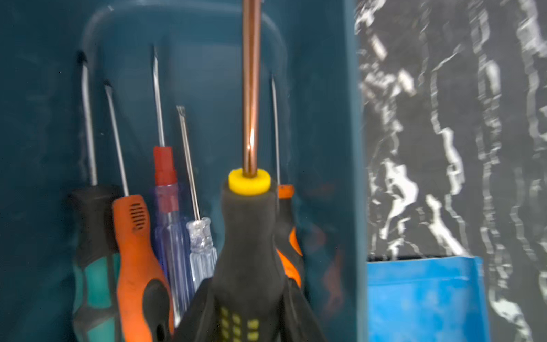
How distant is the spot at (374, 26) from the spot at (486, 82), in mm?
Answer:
113 mm
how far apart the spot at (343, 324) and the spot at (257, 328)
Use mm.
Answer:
81 mm
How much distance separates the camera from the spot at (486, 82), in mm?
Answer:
219 mm
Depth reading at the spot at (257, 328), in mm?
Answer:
65 mm
